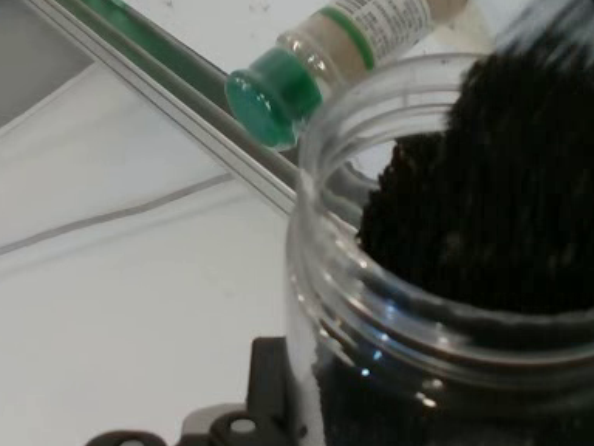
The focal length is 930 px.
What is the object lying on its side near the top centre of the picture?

A small green-capped bottle

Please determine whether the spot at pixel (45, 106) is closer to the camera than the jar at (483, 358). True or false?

False.

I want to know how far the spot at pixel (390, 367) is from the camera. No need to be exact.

Around 142 mm.

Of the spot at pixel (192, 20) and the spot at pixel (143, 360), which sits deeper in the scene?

The spot at pixel (143, 360).

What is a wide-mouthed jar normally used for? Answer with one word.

Storage

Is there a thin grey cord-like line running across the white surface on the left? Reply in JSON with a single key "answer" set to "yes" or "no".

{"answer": "yes"}

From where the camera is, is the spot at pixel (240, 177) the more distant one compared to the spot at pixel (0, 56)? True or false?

False.

